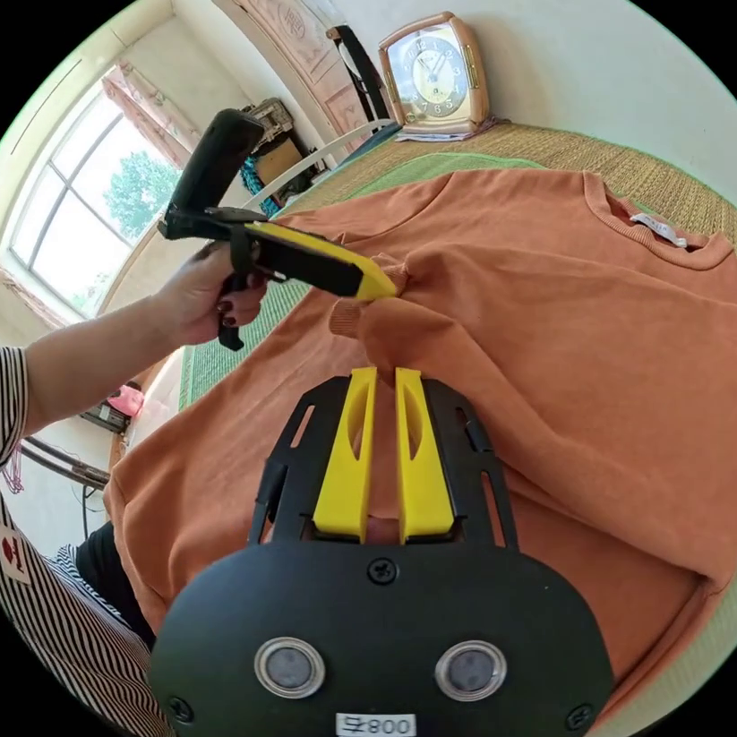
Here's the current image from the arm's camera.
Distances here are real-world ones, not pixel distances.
est. distance the spot at [605, 408] to the spot at [337, 341]: 275 millimeters
est. distance the spot at [602, 374] to the spot at [514, 269]: 143 millimeters
est. distance the spot at [328, 342] to the spot at [502, 263]: 222 millimeters
